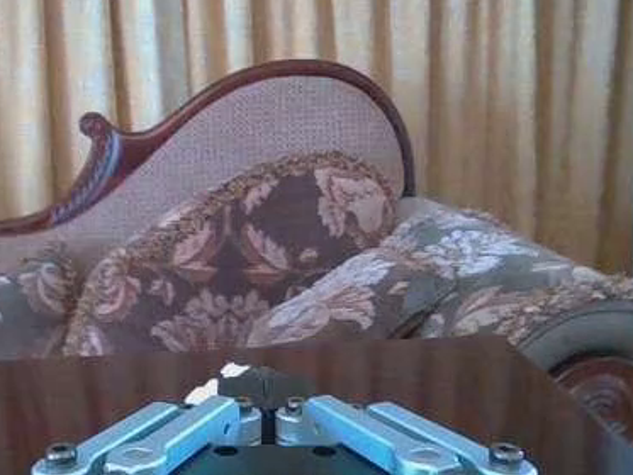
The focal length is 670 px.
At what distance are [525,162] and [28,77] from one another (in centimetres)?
166.2

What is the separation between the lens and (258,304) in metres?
1.426

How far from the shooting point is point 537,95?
2314mm

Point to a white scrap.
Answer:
[207, 391]

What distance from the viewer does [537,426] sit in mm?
444

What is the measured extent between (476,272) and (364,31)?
4.334ft

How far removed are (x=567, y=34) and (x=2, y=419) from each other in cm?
237.9

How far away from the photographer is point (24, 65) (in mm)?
2022

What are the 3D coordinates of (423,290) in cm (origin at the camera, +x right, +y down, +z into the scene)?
(17.5, 8.9, 114.6)

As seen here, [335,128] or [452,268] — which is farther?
[335,128]

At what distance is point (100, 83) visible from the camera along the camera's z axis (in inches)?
81.01

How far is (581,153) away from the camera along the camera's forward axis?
2467mm

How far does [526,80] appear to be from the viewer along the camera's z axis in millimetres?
2299

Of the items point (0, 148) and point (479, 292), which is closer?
point (479, 292)

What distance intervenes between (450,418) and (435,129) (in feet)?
6.455

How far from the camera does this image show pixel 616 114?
2436 millimetres

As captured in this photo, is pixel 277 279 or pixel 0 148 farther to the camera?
pixel 0 148

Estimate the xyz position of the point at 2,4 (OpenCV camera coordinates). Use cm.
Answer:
(-99.7, -74.7, 199.8)
